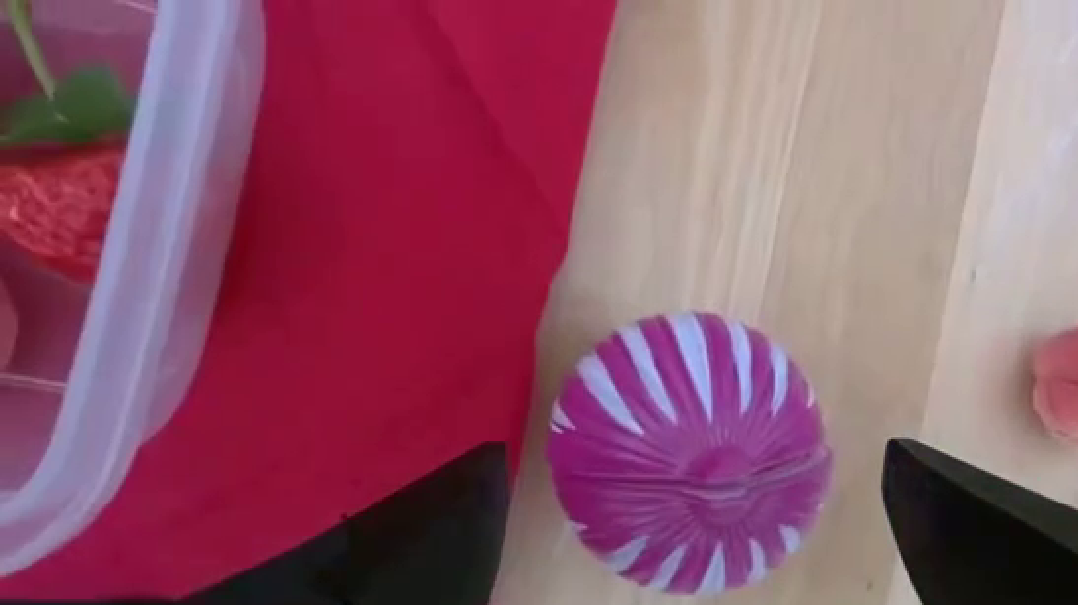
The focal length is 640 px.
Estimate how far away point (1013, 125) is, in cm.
16.3
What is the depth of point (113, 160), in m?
0.103
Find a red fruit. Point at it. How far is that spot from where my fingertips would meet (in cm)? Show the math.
Where the fingertips would meet: pixel (695, 467), depth ≈ 10.9 cm
Red fruit: pixel (60, 186), depth ≈ 10.1 cm
Forward = object depth - fingertip depth = 10.1 - 10.9 = -0.8 cm
Right of the fingertips ≈ -10.2 cm
Down from the fingertips ≈ -4.6 cm
Total distance = sqrt(forward^2 + right^2 + down^2) = sqrt((-0.8)^2 + (-10.2)^2 + (-4.6)^2) = 11.2 cm
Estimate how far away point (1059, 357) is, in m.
0.153
